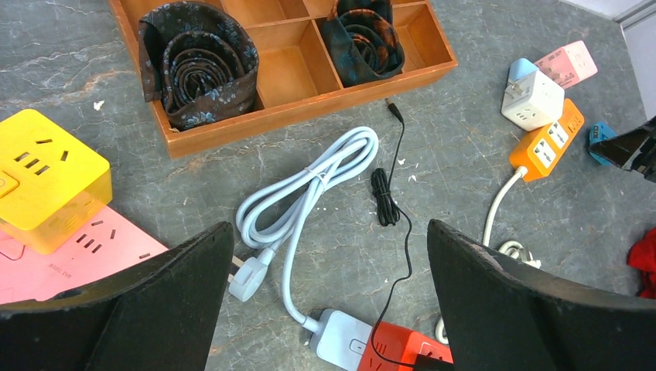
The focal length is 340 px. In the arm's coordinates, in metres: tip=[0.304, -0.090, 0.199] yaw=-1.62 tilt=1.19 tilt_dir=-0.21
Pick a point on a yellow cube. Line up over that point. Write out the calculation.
Yellow cube: at (56, 175)
Spot straight below the gripper: (261, 255)
Gap right in the picture ≈ -0.137 m
Gap up in the picture ≈ 0.038 m
Picture right, in the arm's axes = (cos(yaw), sin(yaw)) = (cos(-1.62), sin(-1.62)) = (-0.049, -0.999)
Picture up, in the arm's axes = (-sin(yaw), cos(yaw)) = (0.999, -0.049)
Move = gap right · picture right + gap up · picture up = -0.137 · (-0.049, -0.999) + 0.038 · (0.999, -0.049) = (0.045, 0.135) m
Goal = tip + move = (0.304, -0.090) + (0.045, 0.135) = (0.349, 0.045) m
Distance to move = √(0.045² + 0.135²) = 0.142 m
Lined up before moving (within 0.02 m)? 0.142 ≥ 0.02, so no
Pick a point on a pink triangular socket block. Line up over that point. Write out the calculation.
Pink triangular socket block: at (110, 245)
Spot straight below the gripper: (261, 255)
Gap right in the picture ≈ -0.115 m
Gap up in the picture ≈ 0.004 m
Picture right, in the arm's axes = (cos(yaw), sin(yaw)) = (cos(-1.62), sin(-1.62)) = (-0.049, -0.999)
Picture up, in the arm's axes = (-sin(yaw), cos(yaw)) = (0.999, -0.049)
Move = gap right · picture right + gap up · picture up = -0.115 · (-0.049, -0.999) + 0.004 · (0.999, -0.049) = (0.010, 0.115) m
Goal = tip + move = (0.304, -0.090) + (0.010, 0.115) = (0.314, 0.025) m
Distance to move = √(0.010² + 0.115²) = 0.115 m
Lined up before moving (within 0.02 m)? 0.115 ≥ 0.02, so no
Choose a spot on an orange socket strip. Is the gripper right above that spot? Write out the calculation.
Orange socket strip: at (541, 148)
Spot straight below the gripper: (261, 255)
Gap right in the picture ≈ 0.380 m
Gap up in the picture ≈ 0.154 m
Picture right, in the arm's axes = (cos(yaw), sin(yaw)) = (cos(-1.62), sin(-1.62)) = (-0.049, -0.999)
Picture up, in the arm's axes = (-sin(yaw), cos(yaw)) = (0.999, -0.049)
Move = gap right · picture right + gap up · picture up = 0.380 · (-0.049, -0.999) + 0.154 · (0.999, -0.049) = (0.135, -0.387) m
Goal = tip + move = (0.304, -0.090) + (0.135, -0.387) = (0.439, -0.477) m
Distance to move = √(0.135² + (-0.387)²) = 0.410 m
Lined up (within 0.02 m)? 0.410 ≥ 0.02, so no
